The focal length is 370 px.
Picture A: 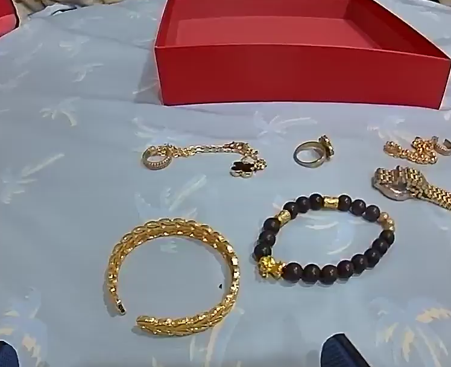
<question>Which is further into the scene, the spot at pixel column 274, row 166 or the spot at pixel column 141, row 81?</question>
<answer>spot at pixel column 141, row 81</answer>
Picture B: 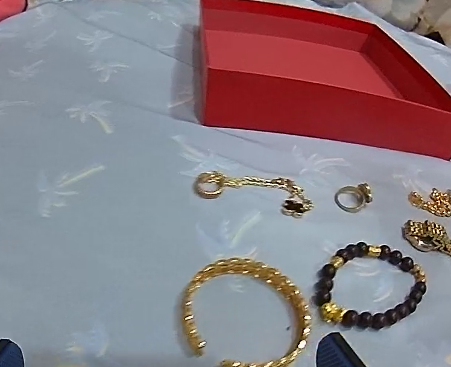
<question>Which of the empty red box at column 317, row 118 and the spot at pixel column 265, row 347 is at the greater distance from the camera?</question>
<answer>empty red box at column 317, row 118</answer>
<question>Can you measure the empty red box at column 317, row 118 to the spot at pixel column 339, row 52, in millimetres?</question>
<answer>240</answer>
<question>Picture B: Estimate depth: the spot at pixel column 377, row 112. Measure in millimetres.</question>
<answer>277</answer>
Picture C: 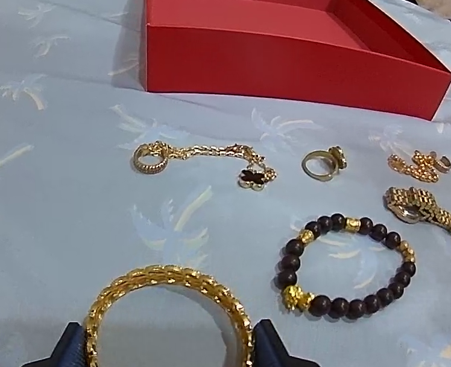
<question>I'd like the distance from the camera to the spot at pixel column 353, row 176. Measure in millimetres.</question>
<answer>209</answer>
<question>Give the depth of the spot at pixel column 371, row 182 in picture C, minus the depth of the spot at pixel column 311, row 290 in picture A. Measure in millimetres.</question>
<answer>57</answer>
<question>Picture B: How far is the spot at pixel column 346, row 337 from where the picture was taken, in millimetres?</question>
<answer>159</answer>
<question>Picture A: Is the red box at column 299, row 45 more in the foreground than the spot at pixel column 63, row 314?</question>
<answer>No.</answer>
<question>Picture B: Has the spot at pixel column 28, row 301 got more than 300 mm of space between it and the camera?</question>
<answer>No.</answer>
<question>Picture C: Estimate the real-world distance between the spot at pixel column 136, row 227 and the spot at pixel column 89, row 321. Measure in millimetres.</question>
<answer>48</answer>
